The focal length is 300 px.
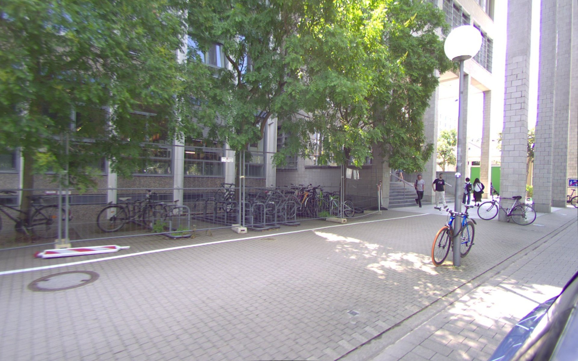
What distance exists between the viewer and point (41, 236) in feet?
21.2

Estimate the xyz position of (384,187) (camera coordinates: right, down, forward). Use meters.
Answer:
(4.80, 0.50, 14.49)

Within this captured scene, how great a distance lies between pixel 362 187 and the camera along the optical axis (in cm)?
1532

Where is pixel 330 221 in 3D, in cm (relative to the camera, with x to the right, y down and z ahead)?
(141, 135, 940)

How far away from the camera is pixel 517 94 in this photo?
34.4ft

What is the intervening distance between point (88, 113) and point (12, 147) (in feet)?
5.93

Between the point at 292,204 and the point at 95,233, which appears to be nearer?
the point at 95,233

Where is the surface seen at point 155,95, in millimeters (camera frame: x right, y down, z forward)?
(-2289, -1393, 5277)

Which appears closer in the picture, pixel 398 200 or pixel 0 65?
pixel 0 65

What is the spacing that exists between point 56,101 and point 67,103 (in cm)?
15

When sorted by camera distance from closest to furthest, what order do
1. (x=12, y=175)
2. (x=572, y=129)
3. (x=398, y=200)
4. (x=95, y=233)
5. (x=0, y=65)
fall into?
(x=0, y=65) → (x=95, y=233) → (x=12, y=175) → (x=398, y=200) → (x=572, y=129)

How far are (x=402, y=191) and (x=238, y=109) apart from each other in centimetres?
1404

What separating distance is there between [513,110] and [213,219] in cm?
1093

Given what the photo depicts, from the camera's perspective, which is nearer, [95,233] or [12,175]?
[95,233]

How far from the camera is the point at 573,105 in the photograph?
21.2 meters

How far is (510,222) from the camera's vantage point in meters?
10.1

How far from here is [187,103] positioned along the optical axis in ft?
21.7

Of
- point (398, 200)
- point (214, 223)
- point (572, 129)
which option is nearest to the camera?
point (214, 223)

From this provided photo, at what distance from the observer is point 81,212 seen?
11.7 meters

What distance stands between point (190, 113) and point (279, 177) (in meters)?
14.0

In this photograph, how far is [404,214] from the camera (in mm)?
11745

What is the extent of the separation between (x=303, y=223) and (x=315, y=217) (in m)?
1.66

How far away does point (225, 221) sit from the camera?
926 cm
